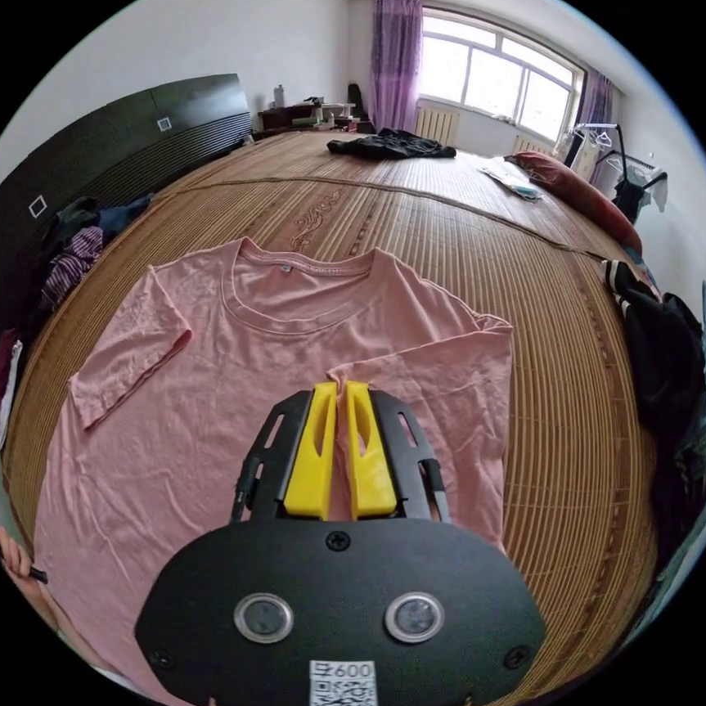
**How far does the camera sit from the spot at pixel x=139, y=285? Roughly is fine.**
49 centimeters

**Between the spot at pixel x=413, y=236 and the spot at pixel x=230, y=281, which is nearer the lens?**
the spot at pixel x=230, y=281

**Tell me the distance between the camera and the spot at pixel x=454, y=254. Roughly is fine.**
58 centimeters

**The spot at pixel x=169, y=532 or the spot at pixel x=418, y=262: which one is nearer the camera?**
the spot at pixel x=169, y=532

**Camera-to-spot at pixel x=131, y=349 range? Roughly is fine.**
39 centimeters

